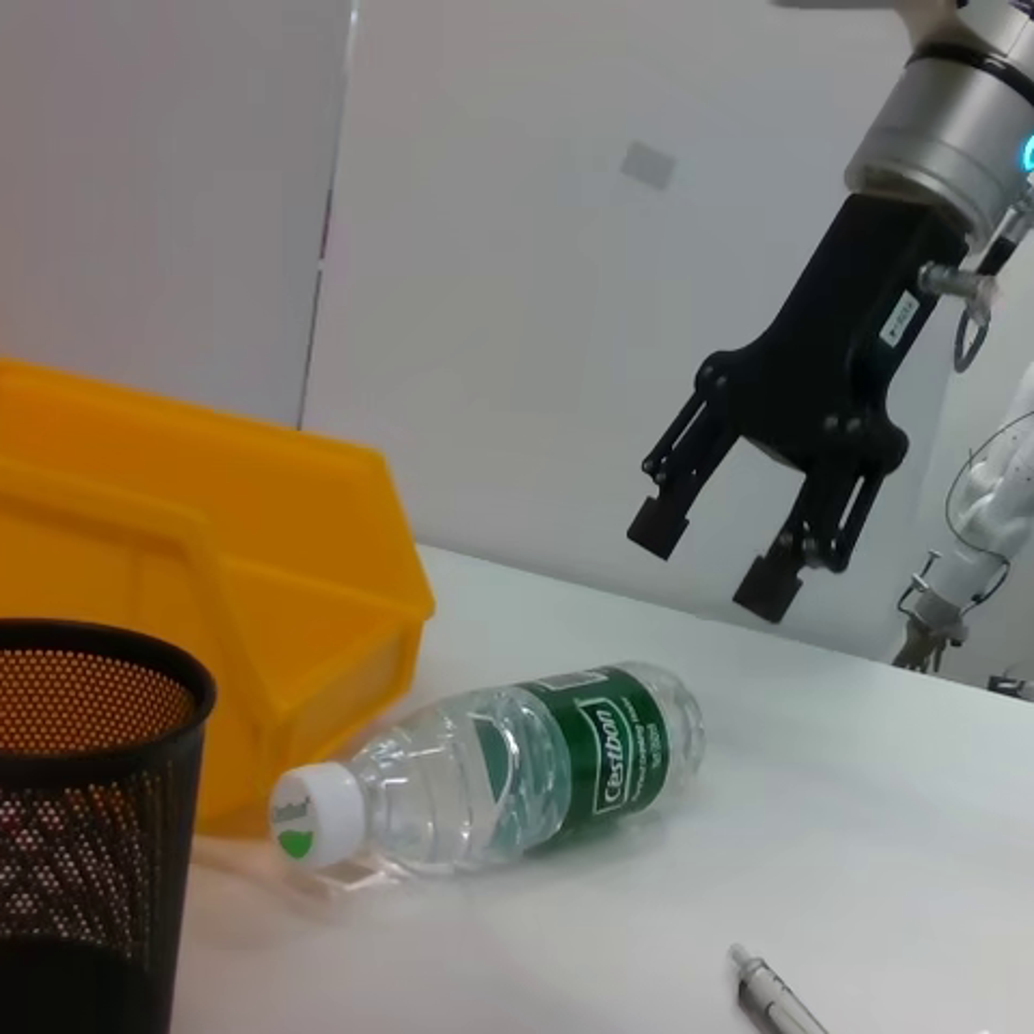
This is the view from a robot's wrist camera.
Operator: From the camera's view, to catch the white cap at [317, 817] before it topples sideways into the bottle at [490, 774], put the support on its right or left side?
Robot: right
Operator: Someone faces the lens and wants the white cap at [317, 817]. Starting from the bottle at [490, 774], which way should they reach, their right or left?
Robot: right
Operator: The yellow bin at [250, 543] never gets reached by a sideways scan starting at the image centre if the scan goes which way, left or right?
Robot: right
